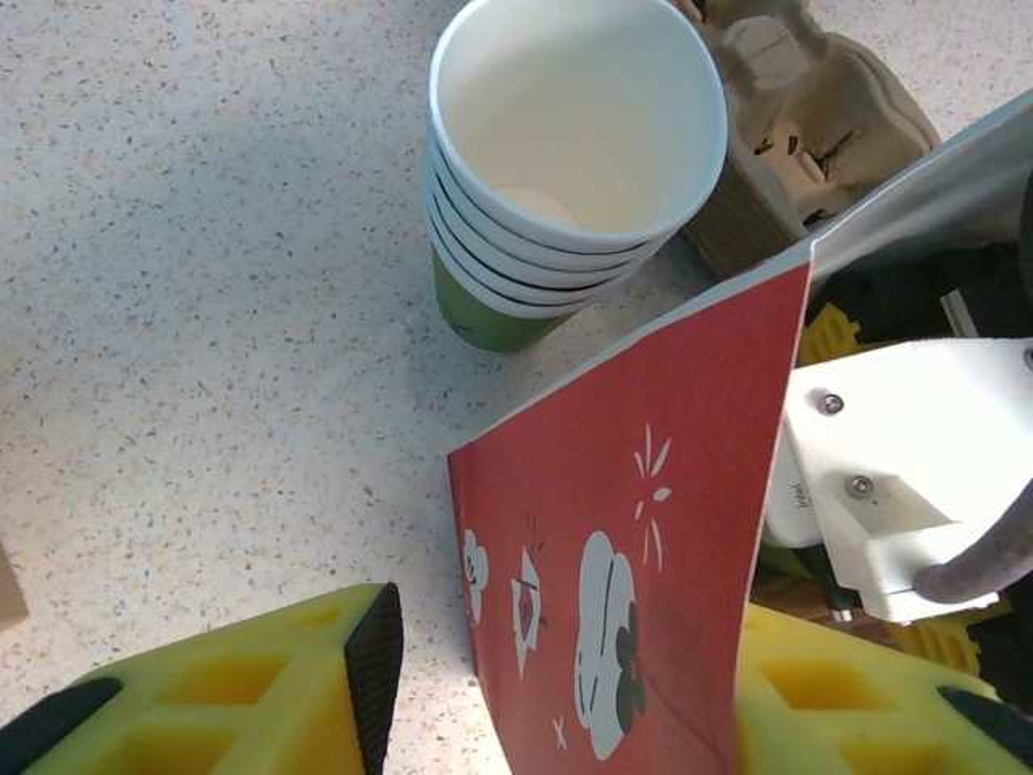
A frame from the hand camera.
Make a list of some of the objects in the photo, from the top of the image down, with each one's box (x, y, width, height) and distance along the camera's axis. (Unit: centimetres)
- white paper cup: [429, 0, 299, 253]; 23.7 cm
- brown cardboard piece: [676, 0, 263, 276]; 32.4 cm
- white paper cup: [426, 137, 247, 139]; 18.2 cm
- white paper cup: [424, 171, 222, 129]; 19.9 cm

